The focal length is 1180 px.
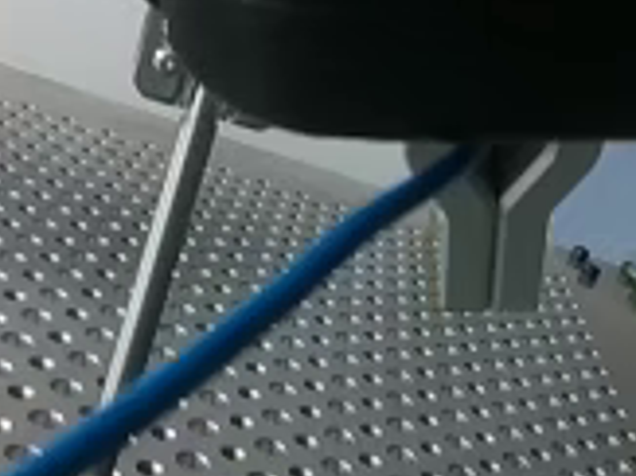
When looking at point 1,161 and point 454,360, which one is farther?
point 1,161

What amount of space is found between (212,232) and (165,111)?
209 mm

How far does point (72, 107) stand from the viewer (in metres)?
0.616

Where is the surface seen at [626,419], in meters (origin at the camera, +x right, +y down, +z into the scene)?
(0.118, 0.070, 0.447)

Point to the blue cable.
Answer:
(146,415)

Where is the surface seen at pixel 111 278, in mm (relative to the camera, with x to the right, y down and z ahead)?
(-73, 15, 425)

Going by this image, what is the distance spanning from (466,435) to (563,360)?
11.1 cm

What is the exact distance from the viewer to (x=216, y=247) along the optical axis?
0.484 m

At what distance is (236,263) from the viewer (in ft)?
1.561

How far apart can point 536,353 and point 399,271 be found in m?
0.077

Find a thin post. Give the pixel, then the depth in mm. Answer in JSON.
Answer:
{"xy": [150, 286], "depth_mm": 260}

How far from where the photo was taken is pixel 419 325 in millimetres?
473

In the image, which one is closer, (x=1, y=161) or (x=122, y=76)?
(x=1, y=161)

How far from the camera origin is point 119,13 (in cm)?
109.9

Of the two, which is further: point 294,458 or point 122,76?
point 122,76

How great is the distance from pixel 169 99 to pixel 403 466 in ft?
0.512

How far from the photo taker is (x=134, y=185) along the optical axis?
1.740ft

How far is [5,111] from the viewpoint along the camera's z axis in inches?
22.61

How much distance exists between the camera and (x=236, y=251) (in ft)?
1.605
